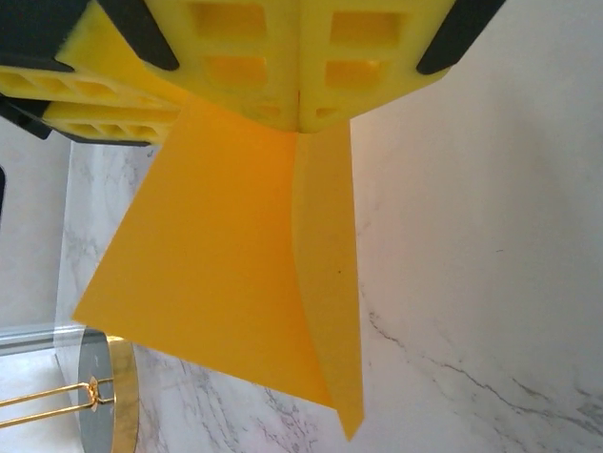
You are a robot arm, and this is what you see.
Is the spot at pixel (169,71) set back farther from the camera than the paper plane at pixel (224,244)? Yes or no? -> No
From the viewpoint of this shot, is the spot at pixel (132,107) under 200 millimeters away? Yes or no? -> Yes
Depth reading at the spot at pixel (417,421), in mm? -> Roughly 127 millimeters
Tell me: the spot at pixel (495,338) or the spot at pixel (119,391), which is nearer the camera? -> The spot at pixel (495,338)
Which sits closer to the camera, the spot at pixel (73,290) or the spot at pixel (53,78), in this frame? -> The spot at pixel (53,78)
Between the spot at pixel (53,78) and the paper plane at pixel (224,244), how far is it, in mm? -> Roughly 75 millimeters
